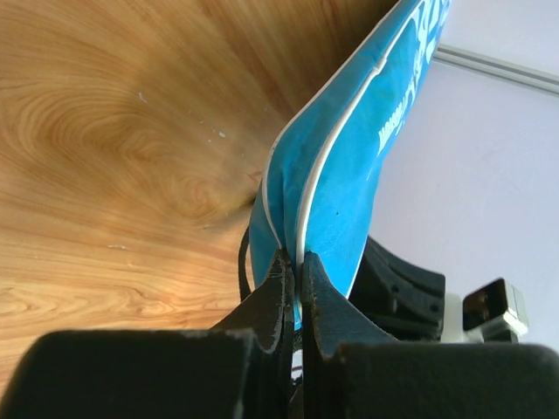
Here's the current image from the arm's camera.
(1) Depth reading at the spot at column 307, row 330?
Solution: It's 7.7 centimeters away.
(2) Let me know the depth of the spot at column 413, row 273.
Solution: Estimated at 29.6 centimeters.
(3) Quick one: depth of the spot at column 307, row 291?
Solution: About 10.0 centimeters from the camera.
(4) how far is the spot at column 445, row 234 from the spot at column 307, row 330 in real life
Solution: Around 81.2 centimeters, point to point.
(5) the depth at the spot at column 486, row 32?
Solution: The depth is 75.9 centimeters.
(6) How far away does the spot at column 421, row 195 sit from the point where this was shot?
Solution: Somewhere near 83.7 centimeters.
